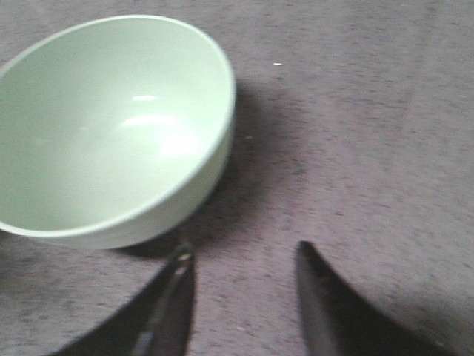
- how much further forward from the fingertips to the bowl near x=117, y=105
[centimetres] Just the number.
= 24.3
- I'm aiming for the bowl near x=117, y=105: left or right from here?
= left
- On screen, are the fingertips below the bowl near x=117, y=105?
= yes
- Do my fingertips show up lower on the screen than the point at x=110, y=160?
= yes
